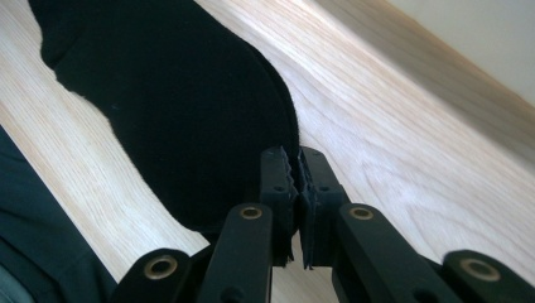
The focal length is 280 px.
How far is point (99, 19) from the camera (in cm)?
16.7
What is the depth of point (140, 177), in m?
0.150
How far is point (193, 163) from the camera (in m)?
0.139
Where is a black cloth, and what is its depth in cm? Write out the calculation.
Pixel: (186, 90)
Edge pixels: (112, 126), (227, 29)
Span in the image = sqrt((227 - 112)^2 + (126 - 29)^2) = 150 px
Actual span ≈ 8.7 cm
Depth = focal length * actual span / span in the image = 280 * 8.7 / 150 = 16.2 cm
